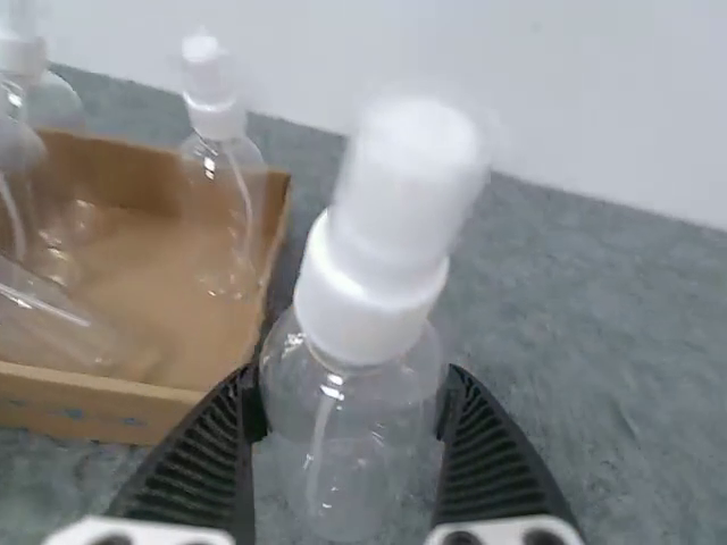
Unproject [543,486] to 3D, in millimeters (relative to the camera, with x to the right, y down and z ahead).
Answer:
(29, 35, 83)

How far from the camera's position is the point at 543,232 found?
1.456ft

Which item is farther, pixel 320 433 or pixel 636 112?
pixel 636 112

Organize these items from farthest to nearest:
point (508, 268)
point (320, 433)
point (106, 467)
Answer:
1. point (508, 268)
2. point (106, 467)
3. point (320, 433)

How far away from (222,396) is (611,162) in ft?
1.538

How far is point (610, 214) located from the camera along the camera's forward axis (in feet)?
1.542

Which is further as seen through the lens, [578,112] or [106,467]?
[578,112]

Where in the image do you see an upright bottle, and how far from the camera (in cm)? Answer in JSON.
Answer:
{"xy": [353, 427], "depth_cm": 10.8}

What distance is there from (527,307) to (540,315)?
11 mm

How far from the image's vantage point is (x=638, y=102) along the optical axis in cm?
44.3

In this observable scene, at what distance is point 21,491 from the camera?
0.261 metres

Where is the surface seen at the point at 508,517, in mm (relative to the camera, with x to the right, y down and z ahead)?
(23, 39, 81)

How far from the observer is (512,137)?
480 millimetres

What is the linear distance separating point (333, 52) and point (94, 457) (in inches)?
14.03

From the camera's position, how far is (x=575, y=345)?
376mm

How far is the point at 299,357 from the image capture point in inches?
4.14

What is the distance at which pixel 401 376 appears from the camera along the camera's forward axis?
0.338 ft

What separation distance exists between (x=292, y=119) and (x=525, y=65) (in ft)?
0.691
